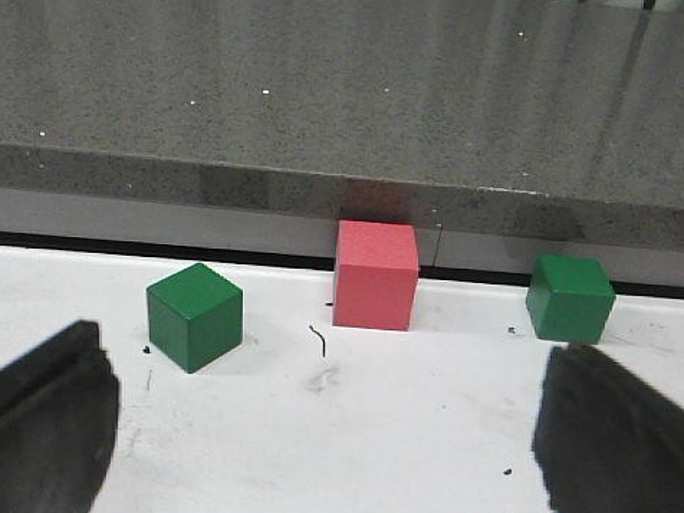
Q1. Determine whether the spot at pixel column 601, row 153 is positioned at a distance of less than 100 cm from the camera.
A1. yes

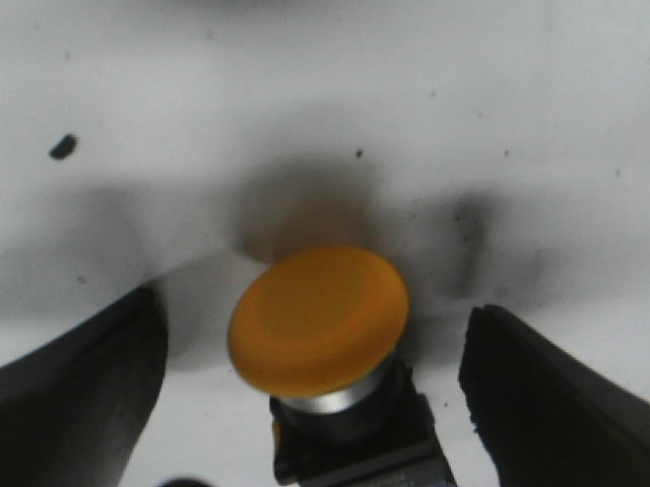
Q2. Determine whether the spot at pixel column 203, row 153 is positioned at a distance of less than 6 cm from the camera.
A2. no

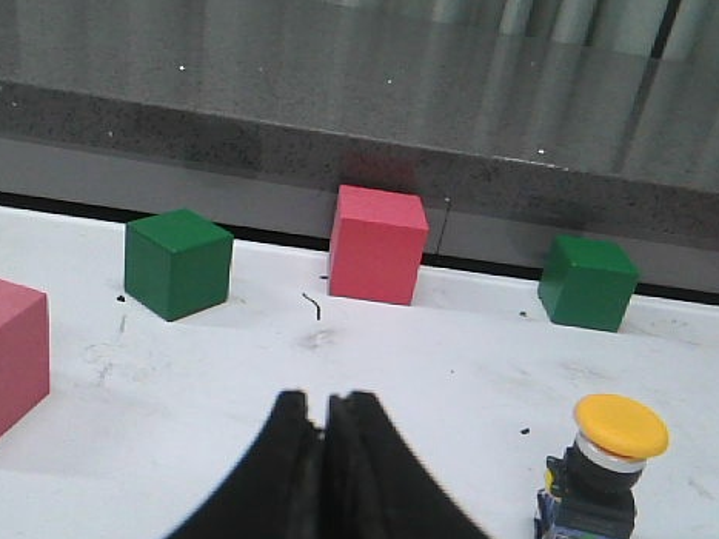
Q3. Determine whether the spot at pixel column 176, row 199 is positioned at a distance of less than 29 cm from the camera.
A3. no

